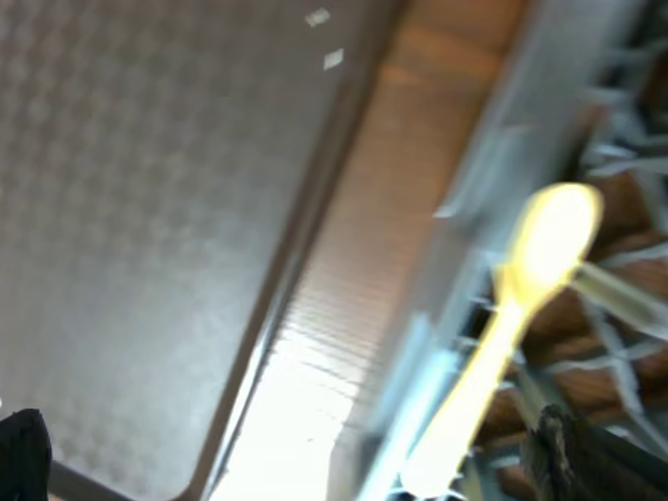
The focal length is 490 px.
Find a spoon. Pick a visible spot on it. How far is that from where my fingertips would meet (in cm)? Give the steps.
Where the fingertips would meet: at (280, 450), depth: about 9.5 cm
Spoon: at (564, 209), depth: about 19.2 cm
Forward = object depth - fingertip depth = 19.2 - 9.5 = 9.7 cm
Right of the fingertips: about 11.1 cm
Down from the fingertips: about -5.9 cm
Straight-line distance = sqrt(forward^2 + right^2 + down^2) = sqrt(9.7^2 + 11.1^2 + (-5.9)^2) = 15.9 cm
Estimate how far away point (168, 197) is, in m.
0.26
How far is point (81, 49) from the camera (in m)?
0.26
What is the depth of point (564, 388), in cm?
23.6
